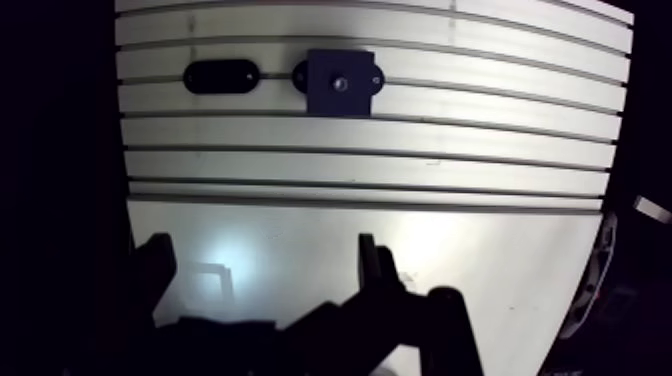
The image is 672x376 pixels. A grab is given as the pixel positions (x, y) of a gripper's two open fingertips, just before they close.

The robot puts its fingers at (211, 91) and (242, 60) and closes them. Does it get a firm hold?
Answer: No

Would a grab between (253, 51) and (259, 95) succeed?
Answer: No

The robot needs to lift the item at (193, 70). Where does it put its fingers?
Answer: [[220, 53], [220, 100]]

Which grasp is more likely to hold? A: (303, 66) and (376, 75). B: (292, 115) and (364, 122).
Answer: A

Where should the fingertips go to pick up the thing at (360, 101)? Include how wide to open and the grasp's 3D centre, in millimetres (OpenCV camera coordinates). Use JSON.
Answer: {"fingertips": [[302, 79], [377, 82]], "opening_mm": 90, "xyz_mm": [9, -139, 439]}

